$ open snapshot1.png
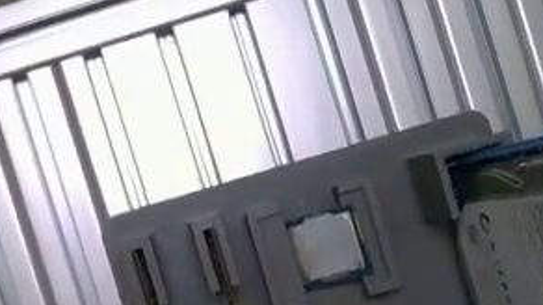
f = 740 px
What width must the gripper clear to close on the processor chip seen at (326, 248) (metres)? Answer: Around 0.032 m
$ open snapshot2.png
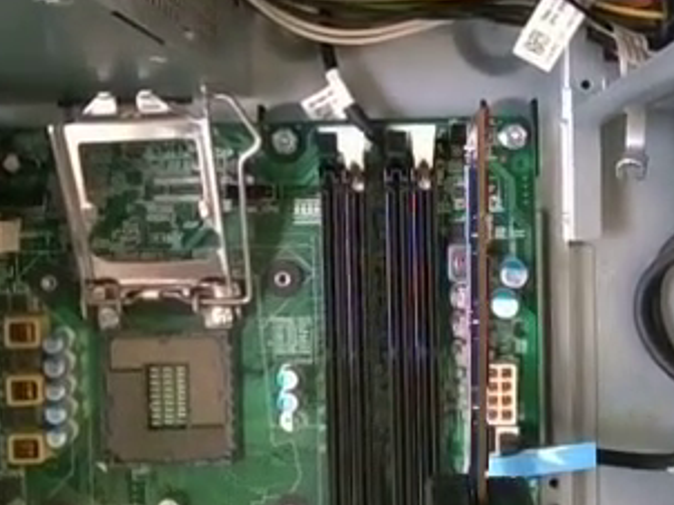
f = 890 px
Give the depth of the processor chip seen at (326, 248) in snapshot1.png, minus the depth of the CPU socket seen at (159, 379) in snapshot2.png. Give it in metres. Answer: 0.088 m
